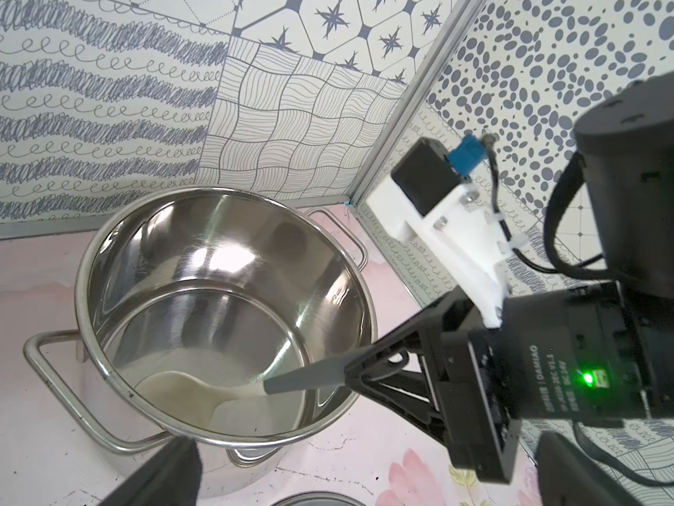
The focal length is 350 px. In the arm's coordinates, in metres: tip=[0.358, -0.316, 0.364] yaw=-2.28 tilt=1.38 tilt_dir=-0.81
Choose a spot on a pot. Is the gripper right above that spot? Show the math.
Pot: pixel (221, 292)
Where the gripper would land: below the image
Error right in the image ≈ -0.066 m
Error up in the image ≈ 0.311 m
Image right, in the arm's axes = (cos(yaw), sin(yaw)) = (cos(-2.28), sin(-2.28)) = (-0.651, -0.759)
Image up, in the arm's axes = (-sin(yaw), cos(yaw)) = (0.759, -0.651)
Move = error right × image right + error up × image up = -0.066 × (-0.651, -0.759) + 0.311 × (0.759, -0.651) = (0.279, -0.152) m
Target = tip + move = (0.358, -0.316) + (0.279, -0.152) = (0.637, -0.468) m
Length of the move = √(0.279² + (-0.152)²) = 0.318 m
Lined up (within 0.02 m)? 0.318 ≥ 0.02, so no
